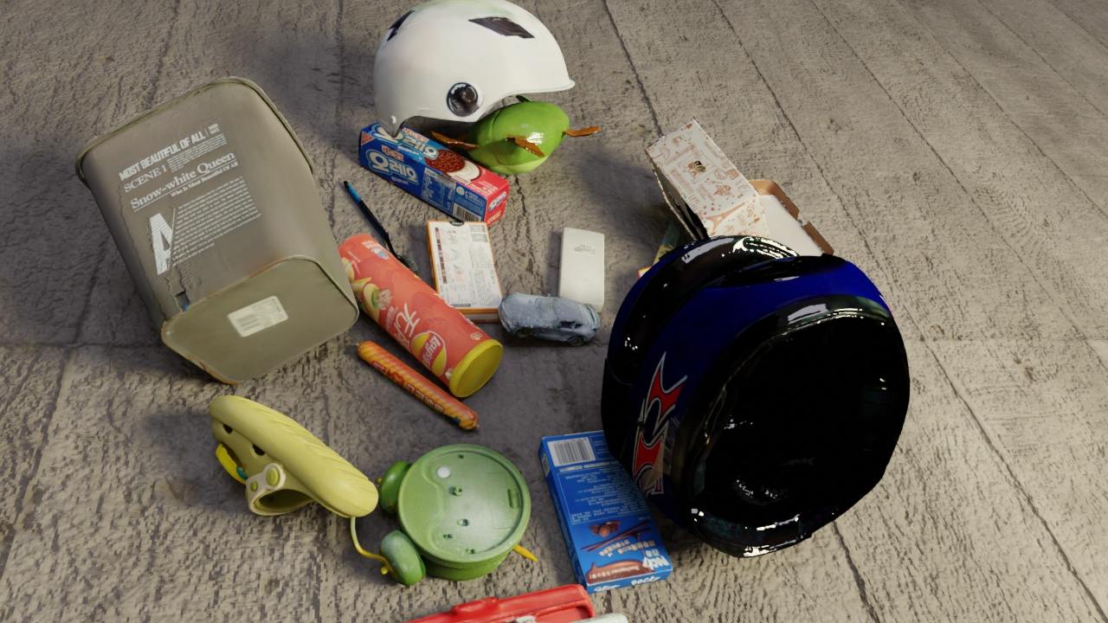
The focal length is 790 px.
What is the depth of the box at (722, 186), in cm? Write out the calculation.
Edges: (672, 130), (830, 253)
Physical size across the view ≈ 27.1 cm
Apparent size = √((830 - 672)² + (253 - 130)²) = 200 px
Distance = focal length · physical size / apparent size = 790 · 27.1 / 200 = 107.0 cm
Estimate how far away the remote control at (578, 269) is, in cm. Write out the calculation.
Edges: (581, 229), (581, 302)
Physical size across the view ≈ 9.2 cm
Apparent size = 302 - 229 = 73 px
Distance = focal length · physical size / apparent size = 790 · 9.2 / 73 = 99.6 cm
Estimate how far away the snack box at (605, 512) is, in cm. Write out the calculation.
Edges: (579, 432), (629, 586)
Physical size across the view ≈ 15.4 cm
Apparent size = √((629 - 579)² + (586 - 432)²) = 162 px
Distance = focal length · physical size / apparent size = 790 · 15.4 / 162 = 75.1 cm
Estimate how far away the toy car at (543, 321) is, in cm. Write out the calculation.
Edges: (498, 311), (600, 325)
Physical size across the view ≈ 11.6 cm
Apparent size = √((600 - 498)² + (325 - 311)²) = 103 px
Distance = focal length · physical size / apparent size = 790 · 11.6 / 103 = 89.0 cm
